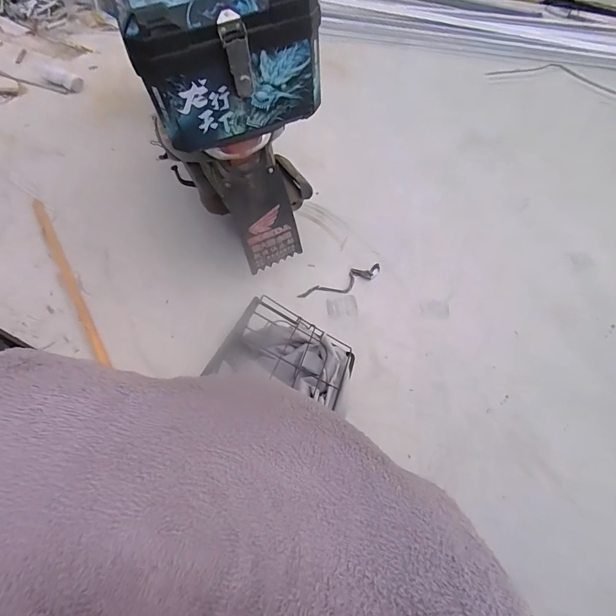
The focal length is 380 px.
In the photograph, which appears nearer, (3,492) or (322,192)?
(3,492)

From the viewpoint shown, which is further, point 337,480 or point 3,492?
point 337,480

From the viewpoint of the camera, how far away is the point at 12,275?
62.61 inches

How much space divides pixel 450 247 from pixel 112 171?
6.119 ft

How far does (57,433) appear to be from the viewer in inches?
11.34

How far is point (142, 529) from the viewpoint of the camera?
0.277 m

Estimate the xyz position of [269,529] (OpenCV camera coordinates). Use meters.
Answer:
(-0.032, 0.184, 0.314)

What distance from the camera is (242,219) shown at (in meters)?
1.497

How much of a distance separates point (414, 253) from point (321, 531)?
1.939m

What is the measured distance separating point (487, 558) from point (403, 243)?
191.7 centimetres

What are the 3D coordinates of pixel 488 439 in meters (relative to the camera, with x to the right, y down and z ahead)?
(0.749, 0.547, 1.569)

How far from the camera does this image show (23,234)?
66.92 inches

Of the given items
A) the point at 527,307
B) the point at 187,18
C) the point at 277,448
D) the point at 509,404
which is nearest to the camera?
the point at 277,448

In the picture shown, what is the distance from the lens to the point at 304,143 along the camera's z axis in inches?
93.98

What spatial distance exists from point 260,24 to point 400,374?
1.323 m

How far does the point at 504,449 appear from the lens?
1552 mm

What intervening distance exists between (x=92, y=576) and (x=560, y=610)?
5.853 ft

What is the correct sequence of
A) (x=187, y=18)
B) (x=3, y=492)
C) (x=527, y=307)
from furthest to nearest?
(x=527, y=307) → (x=187, y=18) → (x=3, y=492)

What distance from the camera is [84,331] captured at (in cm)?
149.1

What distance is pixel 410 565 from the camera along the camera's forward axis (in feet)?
1.076

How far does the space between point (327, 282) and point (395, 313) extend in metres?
0.360

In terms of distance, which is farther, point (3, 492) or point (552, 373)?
point (552, 373)

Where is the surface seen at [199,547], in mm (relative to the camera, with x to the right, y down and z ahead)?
(-84, 187, 295)
